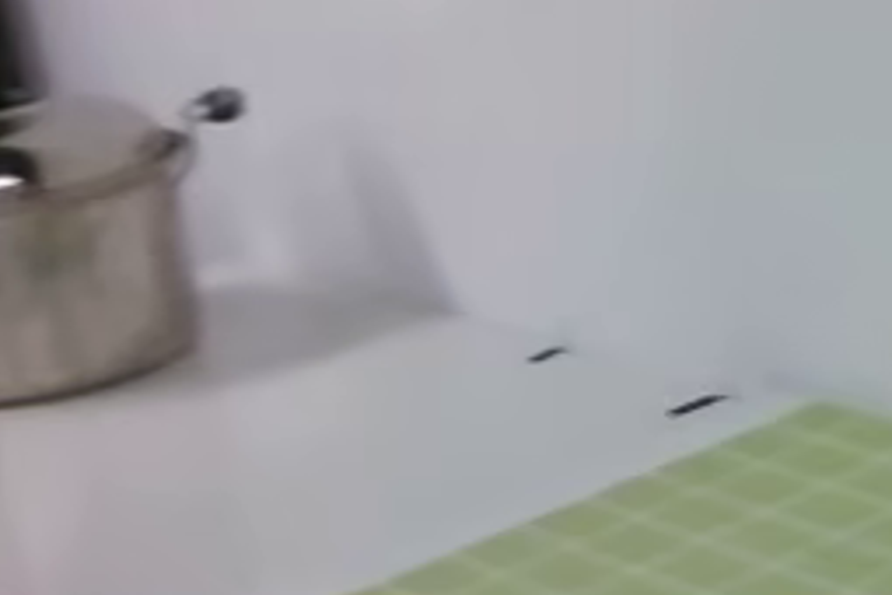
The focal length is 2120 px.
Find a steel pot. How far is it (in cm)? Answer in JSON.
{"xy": [12, 236], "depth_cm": 121.0}
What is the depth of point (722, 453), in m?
1.065
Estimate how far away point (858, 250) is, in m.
1.066
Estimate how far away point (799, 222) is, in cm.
109.5
